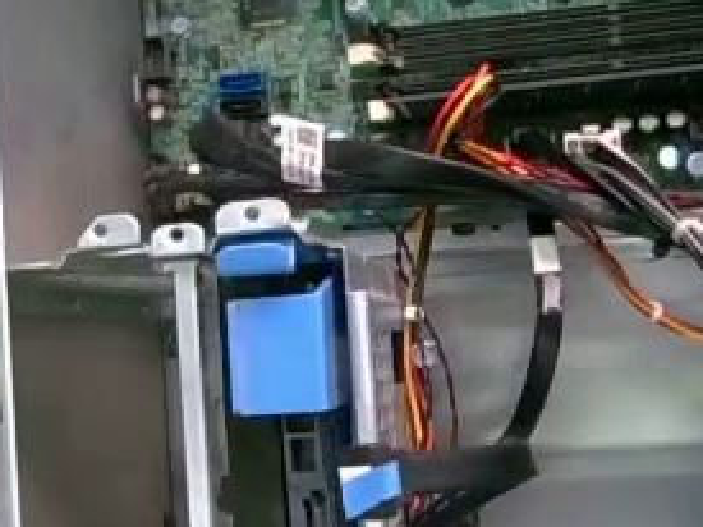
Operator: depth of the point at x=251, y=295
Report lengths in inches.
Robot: I'd estimate 9.1 inches.
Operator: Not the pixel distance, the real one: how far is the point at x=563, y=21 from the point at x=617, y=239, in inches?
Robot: It comes to 3.1 inches.
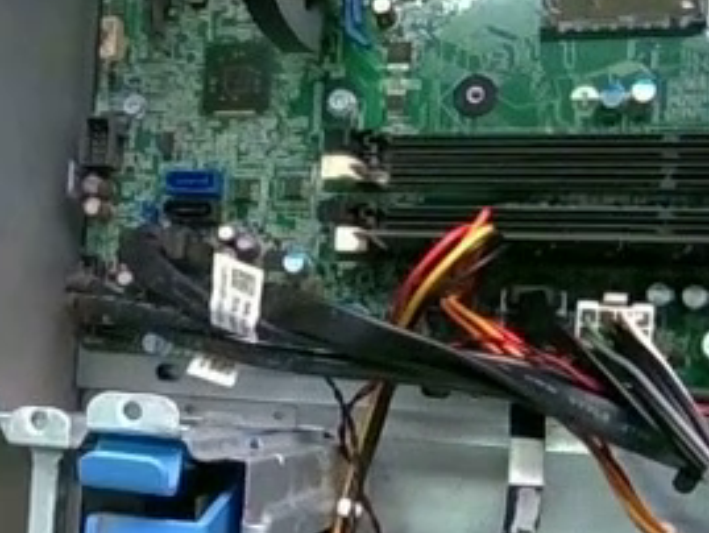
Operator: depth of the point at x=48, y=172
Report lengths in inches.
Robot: I'd estimate 12.1 inches.
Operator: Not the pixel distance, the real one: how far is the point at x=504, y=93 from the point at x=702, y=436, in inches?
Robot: It comes to 4.8 inches.
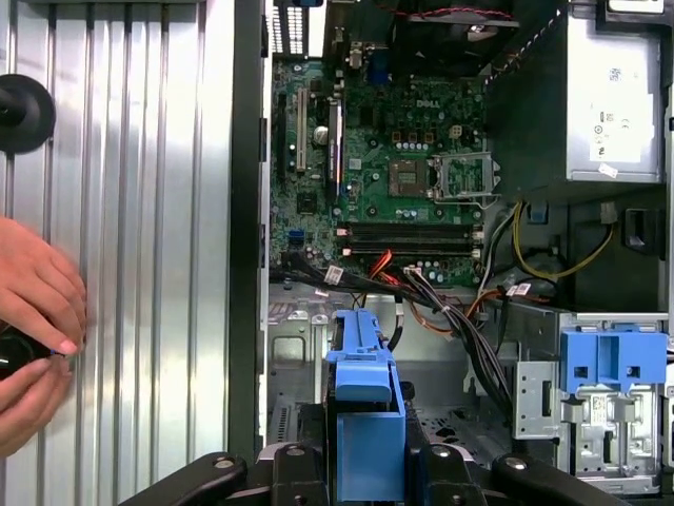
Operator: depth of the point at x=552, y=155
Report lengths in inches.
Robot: I'd estimate 13.8 inches.
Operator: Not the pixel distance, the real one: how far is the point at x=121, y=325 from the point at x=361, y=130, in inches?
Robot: It comes to 13.5 inches.
